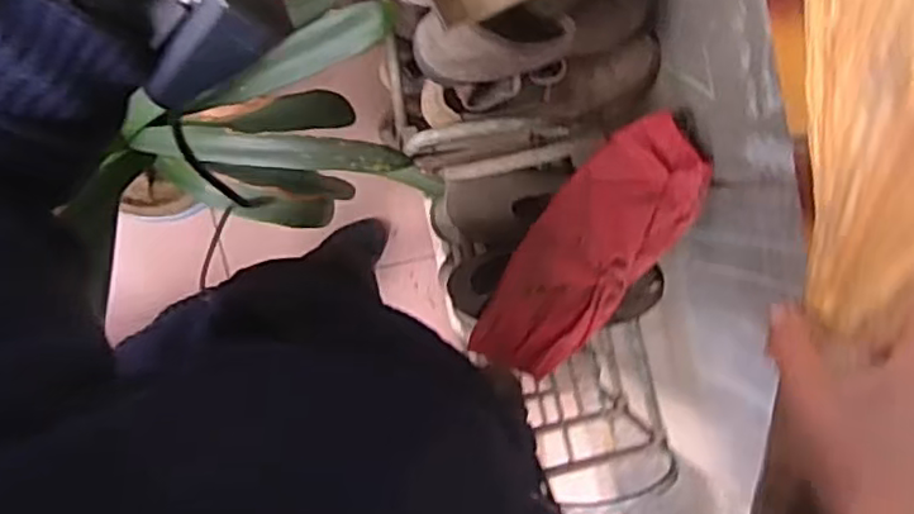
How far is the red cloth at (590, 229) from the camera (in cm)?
91.5
